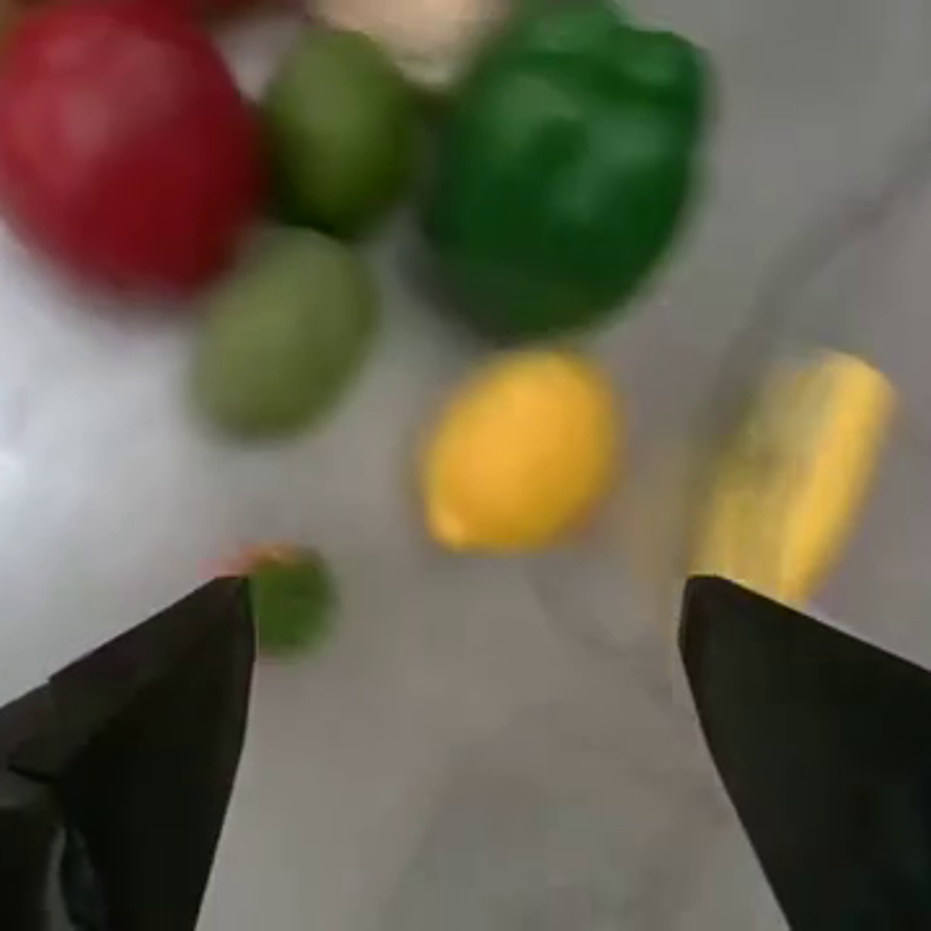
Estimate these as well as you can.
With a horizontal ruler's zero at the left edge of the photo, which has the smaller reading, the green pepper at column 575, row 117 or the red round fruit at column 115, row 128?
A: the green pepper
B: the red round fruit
B
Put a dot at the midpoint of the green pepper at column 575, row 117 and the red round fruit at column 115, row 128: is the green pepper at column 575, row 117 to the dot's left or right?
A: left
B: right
B
